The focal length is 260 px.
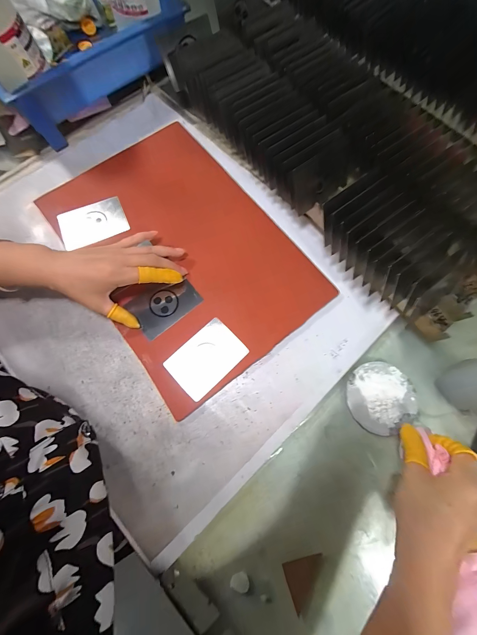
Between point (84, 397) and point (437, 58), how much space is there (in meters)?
0.738

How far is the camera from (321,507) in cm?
28.9

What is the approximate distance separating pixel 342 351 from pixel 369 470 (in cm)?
13.9

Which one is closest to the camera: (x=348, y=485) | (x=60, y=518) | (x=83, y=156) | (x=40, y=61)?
(x=60, y=518)

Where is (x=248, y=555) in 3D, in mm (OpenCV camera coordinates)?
(10, 256, 276)

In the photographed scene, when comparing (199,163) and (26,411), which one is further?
(199,163)

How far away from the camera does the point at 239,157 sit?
423 mm

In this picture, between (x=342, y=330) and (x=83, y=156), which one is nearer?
(x=342, y=330)

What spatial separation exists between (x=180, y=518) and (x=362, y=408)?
9.48 inches

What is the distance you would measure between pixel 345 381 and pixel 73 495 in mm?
294

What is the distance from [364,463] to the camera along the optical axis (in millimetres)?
298

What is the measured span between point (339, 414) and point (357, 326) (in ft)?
0.381

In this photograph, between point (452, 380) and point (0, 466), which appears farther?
point (452, 380)

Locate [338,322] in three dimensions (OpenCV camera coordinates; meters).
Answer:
(0.133, 0.007, 0.342)

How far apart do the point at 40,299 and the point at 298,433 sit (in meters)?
0.379

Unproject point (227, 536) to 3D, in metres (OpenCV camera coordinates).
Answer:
(-0.012, 0.241, 0.283)

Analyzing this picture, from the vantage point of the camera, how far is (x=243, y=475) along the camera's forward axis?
0.292 meters

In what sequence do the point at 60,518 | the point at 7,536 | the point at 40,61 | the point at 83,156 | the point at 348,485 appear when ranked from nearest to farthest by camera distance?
the point at 7,536 < the point at 60,518 < the point at 348,485 < the point at 40,61 < the point at 83,156

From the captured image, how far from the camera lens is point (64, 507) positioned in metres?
0.190

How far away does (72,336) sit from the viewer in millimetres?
334

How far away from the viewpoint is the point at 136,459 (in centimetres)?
29.2

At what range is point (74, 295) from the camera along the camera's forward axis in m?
0.290

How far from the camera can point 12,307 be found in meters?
0.342
